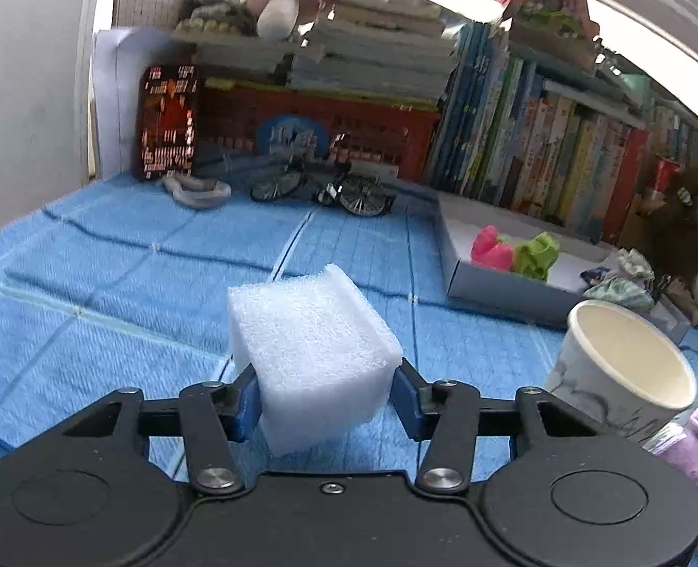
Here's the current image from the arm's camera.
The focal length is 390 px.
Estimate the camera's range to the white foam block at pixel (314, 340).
Depth: 5.3 in.
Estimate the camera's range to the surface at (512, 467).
Depth: 2.5 in.
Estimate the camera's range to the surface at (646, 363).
Depth: 6.1 in.
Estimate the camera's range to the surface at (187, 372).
Depth: 7.7 in.
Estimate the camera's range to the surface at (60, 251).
Depth: 10.1 in.
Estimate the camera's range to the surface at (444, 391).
Depth: 4.0 in.
